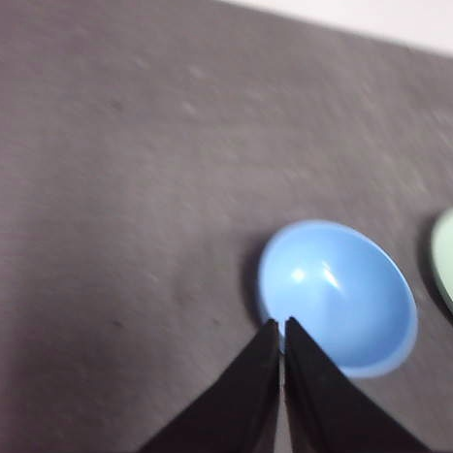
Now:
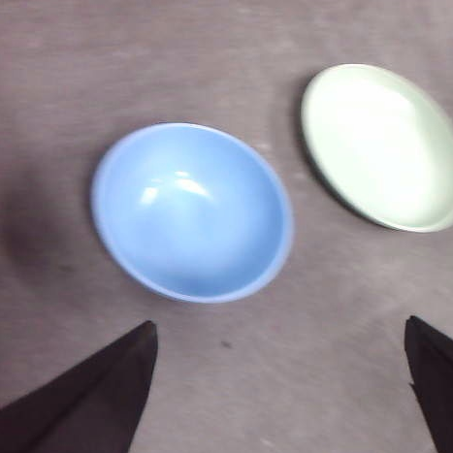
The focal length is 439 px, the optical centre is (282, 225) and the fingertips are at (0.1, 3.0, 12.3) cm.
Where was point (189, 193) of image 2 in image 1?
[328, 284]
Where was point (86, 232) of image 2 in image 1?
[238, 299]
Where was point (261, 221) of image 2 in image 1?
[387, 319]
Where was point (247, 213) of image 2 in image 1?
[376, 311]
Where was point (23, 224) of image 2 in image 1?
[193, 280]
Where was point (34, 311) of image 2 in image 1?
[185, 350]
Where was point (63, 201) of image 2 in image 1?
[226, 270]
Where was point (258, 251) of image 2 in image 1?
[381, 344]
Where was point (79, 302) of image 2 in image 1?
[219, 351]
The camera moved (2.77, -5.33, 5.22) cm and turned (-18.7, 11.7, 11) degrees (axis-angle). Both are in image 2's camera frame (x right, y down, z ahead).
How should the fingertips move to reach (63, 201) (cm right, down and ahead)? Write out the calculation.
Match in image 1: (226, 270)
Lens distortion: small
Corrected for the turn = (226, 270) rotated by (18.7, -11.7, -11) degrees = (125, 144)
Shift in x = 125 - 63 = 62 px
Pixels from centre = 125 - 282 = -157 px
Depth = (focal length × move right - pixels from centre × move ahead) / shift = (439 × 2.77 - (-157) × 5.22) / 62 = (1216.03 - (-819.54)) / 62 = 2035.57 / 62 = 32.8 cm
Right of the camera = (x - centre x) × depth / focal length = (63 - 282) × 32.8 / 439 = -16.4 cm
Down from the camera = (y - centre y) × depth / focal length = (201 - 225) × 32.8 / 439 = -1.8 cm
From the fingertips = (right, down, depth) - fingertips = (-16.4, -1.8, 32.8) - (0.1, 3.0, 12.3) = (-16.5, -4.8, 20.5) cm
Between the fingers? no
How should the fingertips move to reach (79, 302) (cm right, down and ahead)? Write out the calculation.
Match in image 1: (219, 351)
Lens distortion: small
Corrected for the turn = (219, 351) rotated by (18.7, -11.7, -11) degrees = (140, 225)
Shift in y = 225 - 302 = -77 px
Pixels from centre = 225 - 225 = 0 px
Depth = (focal length × move down - pixels from centre × move ahead) / shift = (439 × (-5.33) - 0 × 5.22) / (-77) = (-2339.87 - 0) / (-77) = -2339.87 / (-77) = 30.4 cm
Right of the camera = (x - centre x) × depth / focal length = (79 - 282) × 30.4 / 439 = -14.1 cm
Down from the camera = (y - centre y) × depth / focal length = (302 - 225) × 30.4 / 439 = 5.3 cm
From the fingertips = (right, down, depth) - fingertips = (-14.1, 5.3, 30.4) - (0.1, 3.0, 12.3) = (-14.2, 2.3, 18.1) cm
Between the fingers? no
